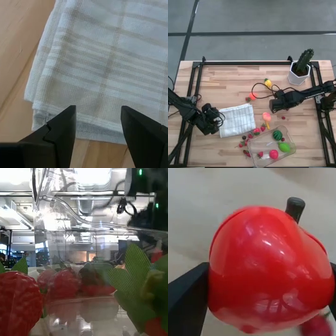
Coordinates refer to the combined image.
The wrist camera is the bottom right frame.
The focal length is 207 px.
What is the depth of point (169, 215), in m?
0.158
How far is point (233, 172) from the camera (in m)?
0.160
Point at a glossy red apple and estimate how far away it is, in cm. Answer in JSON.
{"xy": [268, 270], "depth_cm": 7.8}
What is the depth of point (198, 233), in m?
0.159
